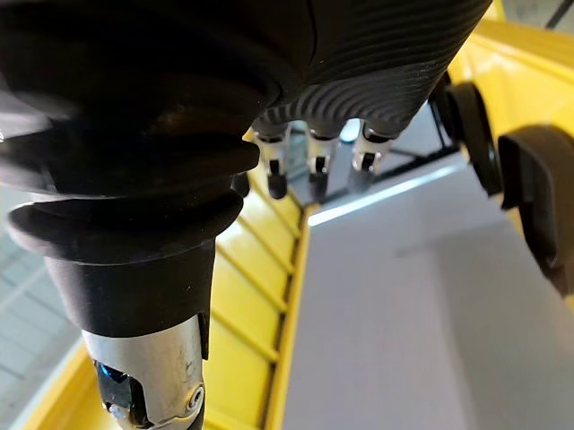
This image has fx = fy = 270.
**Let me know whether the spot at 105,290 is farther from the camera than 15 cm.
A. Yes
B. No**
B

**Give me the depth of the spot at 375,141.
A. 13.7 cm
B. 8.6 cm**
A

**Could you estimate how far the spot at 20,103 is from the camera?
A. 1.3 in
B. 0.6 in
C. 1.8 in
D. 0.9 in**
C

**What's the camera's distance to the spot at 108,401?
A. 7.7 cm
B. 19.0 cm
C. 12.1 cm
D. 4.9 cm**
A

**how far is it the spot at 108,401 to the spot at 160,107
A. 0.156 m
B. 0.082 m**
B

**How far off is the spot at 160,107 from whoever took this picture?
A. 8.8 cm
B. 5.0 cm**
B

